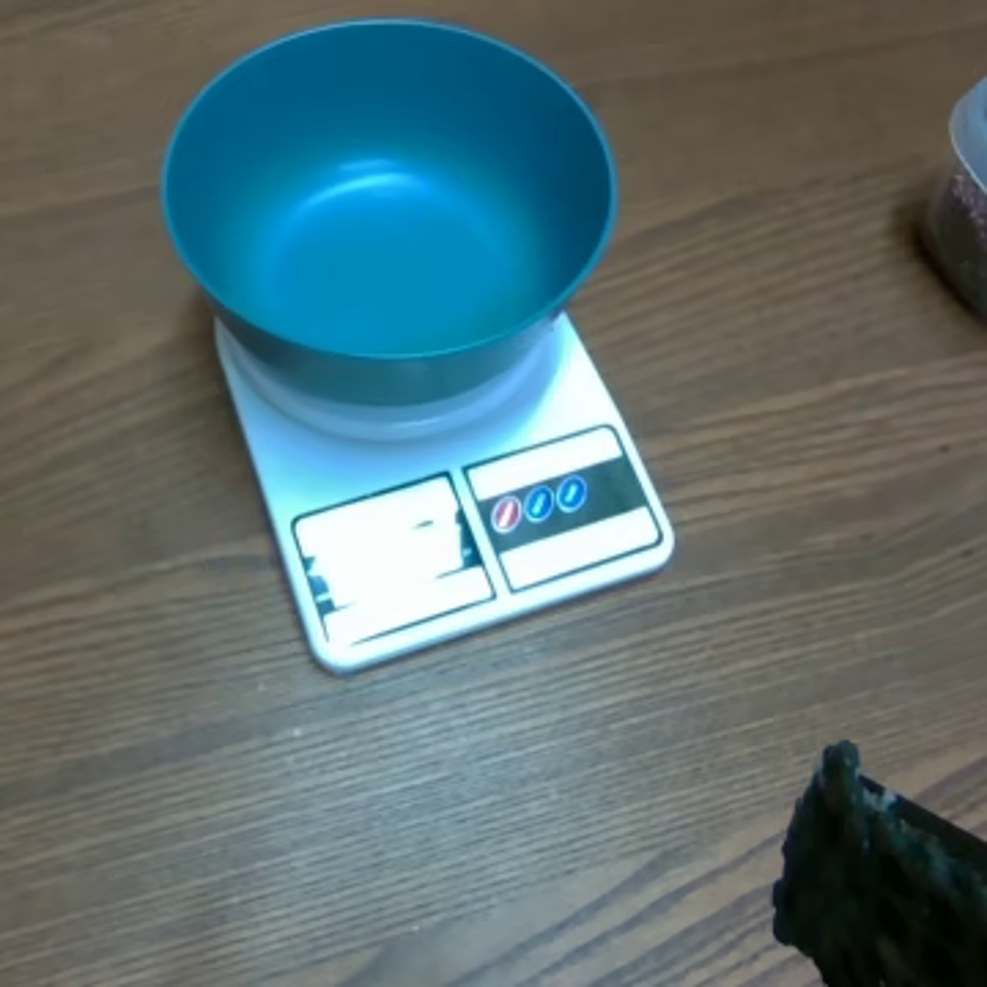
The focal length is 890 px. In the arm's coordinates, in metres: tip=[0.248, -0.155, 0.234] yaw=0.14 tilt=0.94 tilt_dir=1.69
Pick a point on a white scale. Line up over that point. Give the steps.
White scale: at (467, 508)
Where the gripper would land: (357, 917)
Gap right in the image ≈ 0.041 m
Gap up in the image ≈ 0.149 m
Image right, in the arm's axes = (cos(yaw), sin(yaw)) = (cos(0.14), sin(0.14)) = (0.990, 0.140)
Image up, in the arm's axes = (-sin(yaw), cos(yaw)) = (-0.140, 0.990)
Move = gap right · image right + gap up · image up = 0.041 · (0.990, 0.140) + 0.149 · (-0.140, 0.990) = (0.020, 0.153) m
New position = tip + move = (0.248, -0.155) + (0.020, 0.153) = (0.268, -0.002) m
Distance to move = √(0.020² + 0.153²) = 0.154 m
Lined up before the move (within 0.02 m)? 0.154 ≥ 0.02, so no
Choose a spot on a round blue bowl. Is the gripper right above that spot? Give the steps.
Round blue bowl: at (393, 168)
Where the gripper would land: (357, 917)
Gap right in the image ≈ 0.010 m
Gap up in the image ≈ 0.305 m
Image right, in the arm's axes = (cos(yaw), sin(yaw)) = (cos(0.14), sin(0.14)) = (0.990, 0.140)
Image up, in the arm's axes = (-sin(yaw), cos(yaw)) = (-0.140, 0.990)
Move = gap right · image right + gap up · image up = 0.010 · (0.990, 0.140) + 0.305 · (-0.140, 0.990) = (-0.033, 0.303) m
New position = tip + move = (0.248, -0.155) + (-0.033, 0.303) = (0.215, 0.148) m
Distance to move = √((-0.033)² + 0.303²) = 0.305 m
Lined up (within 0.02 m)? 0.305 ≥ 0.02, so no
